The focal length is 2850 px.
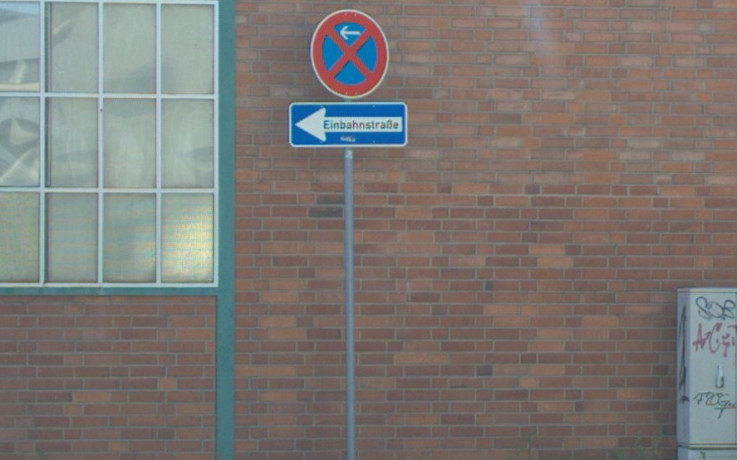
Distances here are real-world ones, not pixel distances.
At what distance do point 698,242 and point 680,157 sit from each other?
2.00ft

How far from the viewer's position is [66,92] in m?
19.5

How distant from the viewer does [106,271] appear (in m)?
19.5

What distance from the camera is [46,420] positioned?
1944cm

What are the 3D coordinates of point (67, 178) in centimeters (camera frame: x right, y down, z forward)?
(-204, -35, 1944)

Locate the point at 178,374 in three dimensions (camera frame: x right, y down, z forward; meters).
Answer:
(-1.30, 0.98, 19.53)

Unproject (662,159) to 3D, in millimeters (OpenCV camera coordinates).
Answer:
(2067, -497, 19943)

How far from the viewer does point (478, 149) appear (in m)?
19.7

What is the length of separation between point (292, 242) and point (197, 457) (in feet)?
5.28

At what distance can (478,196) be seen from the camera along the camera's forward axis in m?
19.8

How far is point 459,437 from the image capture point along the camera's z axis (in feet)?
64.9

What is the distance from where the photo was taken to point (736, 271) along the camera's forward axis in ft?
65.6

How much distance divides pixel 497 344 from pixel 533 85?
5.94 ft

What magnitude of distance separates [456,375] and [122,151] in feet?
9.05

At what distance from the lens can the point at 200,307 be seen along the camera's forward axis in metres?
19.6

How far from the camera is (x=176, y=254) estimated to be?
19.6 metres

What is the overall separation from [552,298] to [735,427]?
1562 mm

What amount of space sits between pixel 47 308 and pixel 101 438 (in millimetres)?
952
